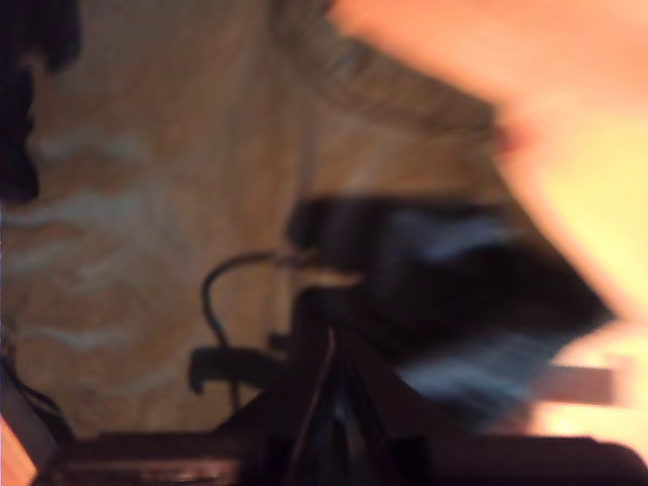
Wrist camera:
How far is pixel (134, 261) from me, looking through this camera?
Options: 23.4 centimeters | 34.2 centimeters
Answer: 23.4 centimeters
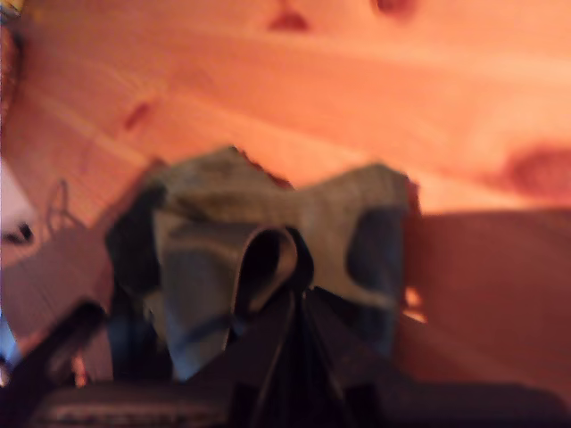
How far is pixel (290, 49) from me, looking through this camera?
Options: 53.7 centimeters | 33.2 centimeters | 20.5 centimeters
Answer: 20.5 centimeters
